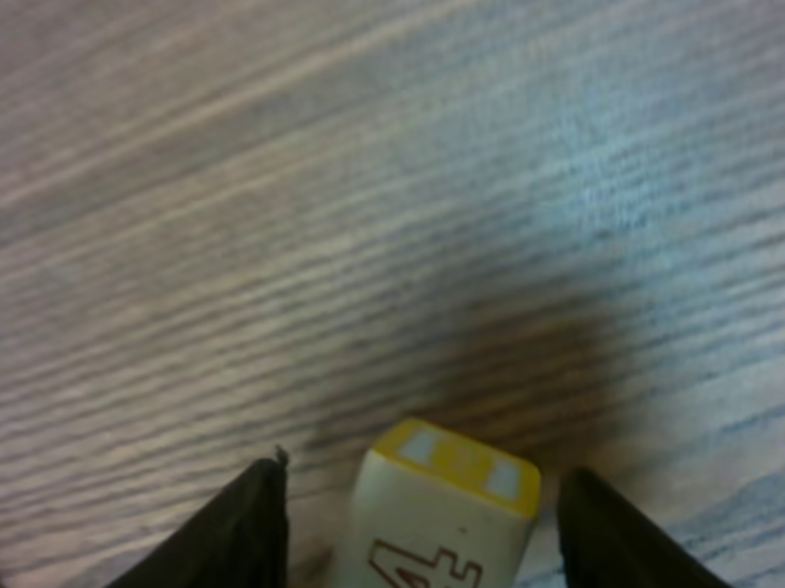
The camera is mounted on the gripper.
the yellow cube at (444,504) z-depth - 3.5 inches
